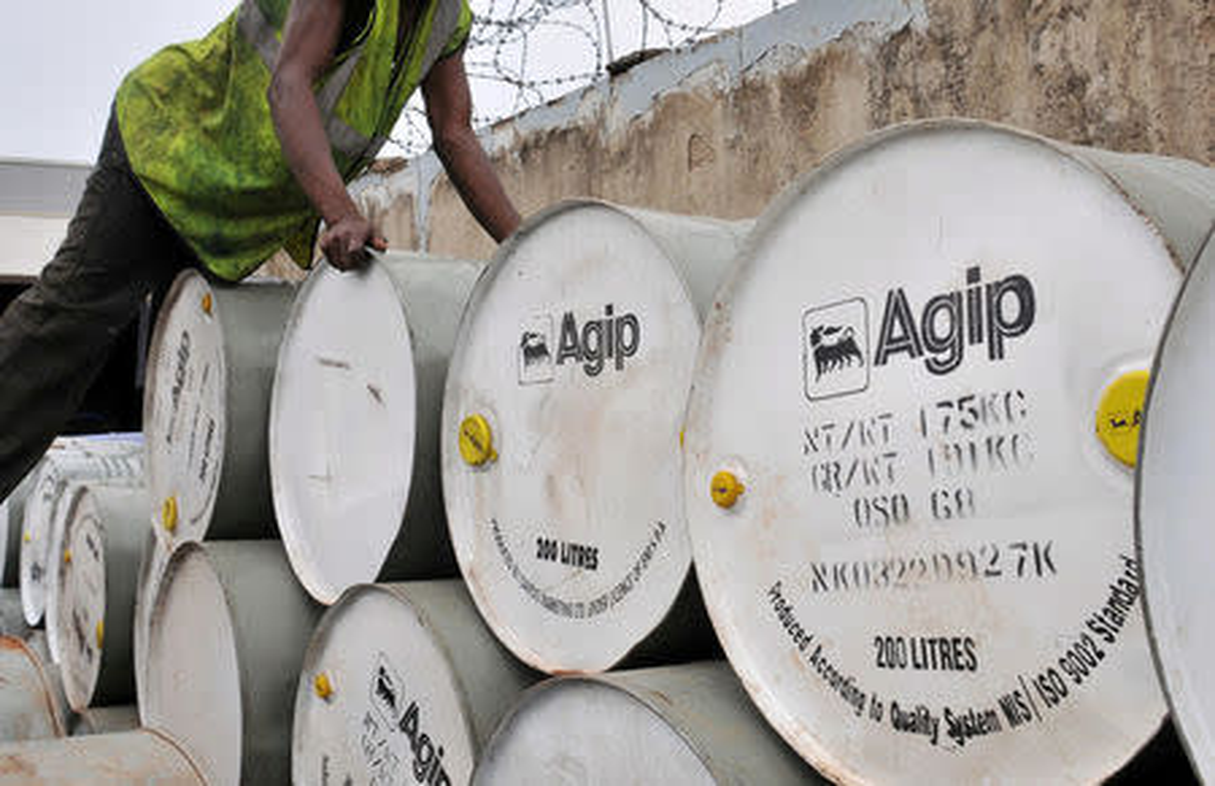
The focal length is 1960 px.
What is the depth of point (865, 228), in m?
1.952
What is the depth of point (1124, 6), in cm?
279.7
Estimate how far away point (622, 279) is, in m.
2.319
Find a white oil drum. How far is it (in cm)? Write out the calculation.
Location: (579, 430)
Opposite edges: (557, 668), (600, 203)
Size in the image = √((600 - 557)² + (668 - 203)²) = 467 px
Physical size ≈ 56.4 cm
Distance from the camera = focal length · physical size / size in the image = 1960 · 56.4 / 467 = 236.7 cm
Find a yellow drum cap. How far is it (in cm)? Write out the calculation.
Location: (1121, 417)
Opposite edges: (1119, 460), (1129, 371)
Size in the image = √((1129 - 1119)² + (460 - 371)²) = 90 px
Physical size ≈ 7.9 cm
Distance from the camera = focal length · physical size / size in the image = 1960 · 7.9 / 90 = 172.0 cm
